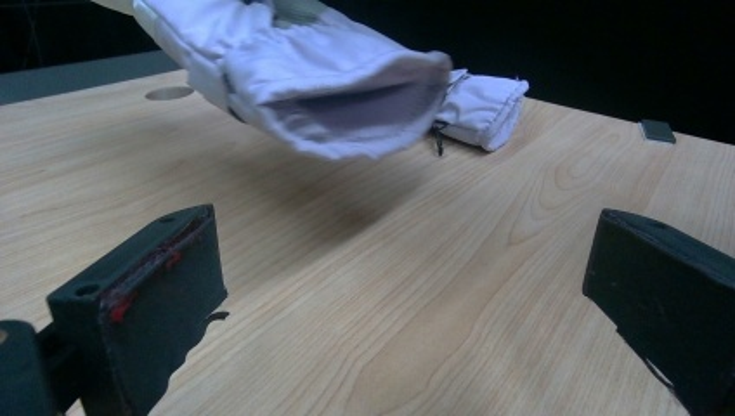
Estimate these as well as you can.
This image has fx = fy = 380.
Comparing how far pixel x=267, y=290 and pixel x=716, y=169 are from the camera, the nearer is pixel x=267, y=290.
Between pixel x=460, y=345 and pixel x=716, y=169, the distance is 26.6 cm.
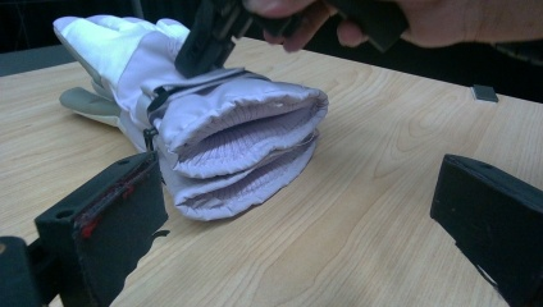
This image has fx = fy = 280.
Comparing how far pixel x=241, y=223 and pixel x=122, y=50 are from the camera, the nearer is pixel x=241, y=223.
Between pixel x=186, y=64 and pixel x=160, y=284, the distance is 14.5 cm.
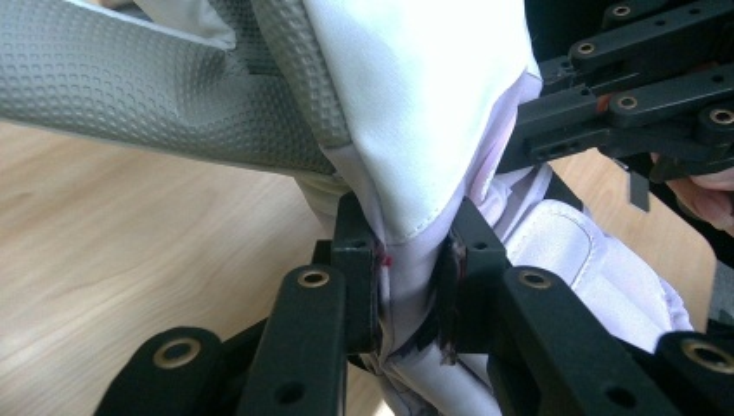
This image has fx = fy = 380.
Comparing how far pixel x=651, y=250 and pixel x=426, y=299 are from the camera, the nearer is pixel x=426, y=299.
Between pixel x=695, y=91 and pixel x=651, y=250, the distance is 29.3 cm.
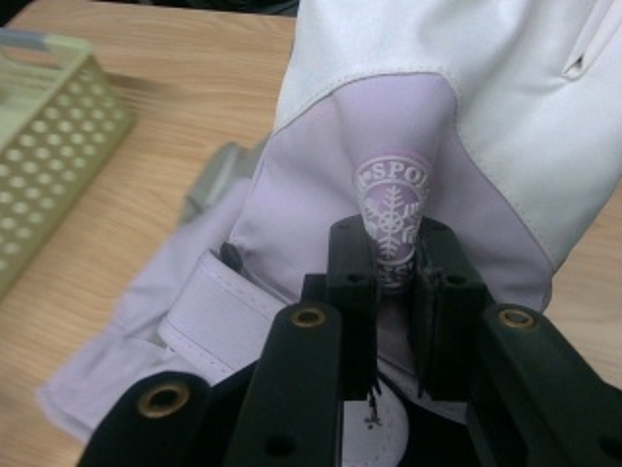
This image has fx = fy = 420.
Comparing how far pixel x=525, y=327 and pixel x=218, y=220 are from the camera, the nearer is pixel x=525, y=327.
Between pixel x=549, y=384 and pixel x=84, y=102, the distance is 42.3 cm.
